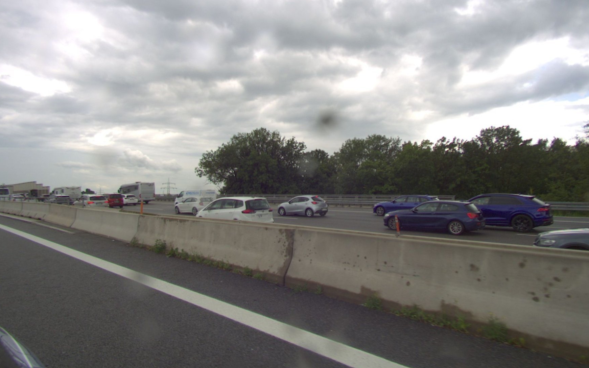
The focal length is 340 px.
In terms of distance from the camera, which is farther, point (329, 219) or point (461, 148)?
point (461, 148)

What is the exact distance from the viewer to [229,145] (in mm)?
76925

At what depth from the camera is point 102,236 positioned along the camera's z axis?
1087 cm

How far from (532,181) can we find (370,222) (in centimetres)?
7198

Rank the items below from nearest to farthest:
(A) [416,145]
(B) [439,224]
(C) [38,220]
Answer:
(B) [439,224]
(C) [38,220]
(A) [416,145]

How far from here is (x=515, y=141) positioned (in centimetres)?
7039

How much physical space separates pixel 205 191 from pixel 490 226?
77.6 feet

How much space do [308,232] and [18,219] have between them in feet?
55.3

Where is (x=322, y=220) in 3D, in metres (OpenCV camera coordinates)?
(1.75, 2.21, 21.17)

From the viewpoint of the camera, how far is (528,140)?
75366 mm

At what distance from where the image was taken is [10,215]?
20864 millimetres

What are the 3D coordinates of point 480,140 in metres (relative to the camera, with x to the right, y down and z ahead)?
(40.23, -9.08, 73.35)

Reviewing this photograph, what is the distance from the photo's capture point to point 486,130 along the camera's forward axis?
73.1 meters

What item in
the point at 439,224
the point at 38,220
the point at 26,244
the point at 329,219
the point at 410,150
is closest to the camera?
the point at 26,244

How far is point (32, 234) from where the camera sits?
11.6m

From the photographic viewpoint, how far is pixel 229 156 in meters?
76.9

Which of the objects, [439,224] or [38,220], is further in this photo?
[38,220]

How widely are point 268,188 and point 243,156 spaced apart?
9632 mm

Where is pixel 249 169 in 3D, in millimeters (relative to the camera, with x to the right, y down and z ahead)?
(-9978, -3147, 74381)

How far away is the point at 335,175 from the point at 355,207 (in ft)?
154

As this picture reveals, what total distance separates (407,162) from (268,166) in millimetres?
31013

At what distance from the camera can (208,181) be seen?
76.0 meters
